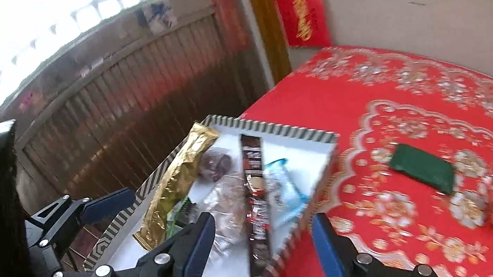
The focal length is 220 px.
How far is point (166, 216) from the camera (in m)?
0.240
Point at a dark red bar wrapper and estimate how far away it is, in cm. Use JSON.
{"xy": [256, 223], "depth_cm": 20.0}
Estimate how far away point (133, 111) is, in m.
0.428
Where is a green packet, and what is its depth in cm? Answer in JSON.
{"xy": [425, 168], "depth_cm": 20.8}
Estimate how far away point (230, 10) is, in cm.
53.6
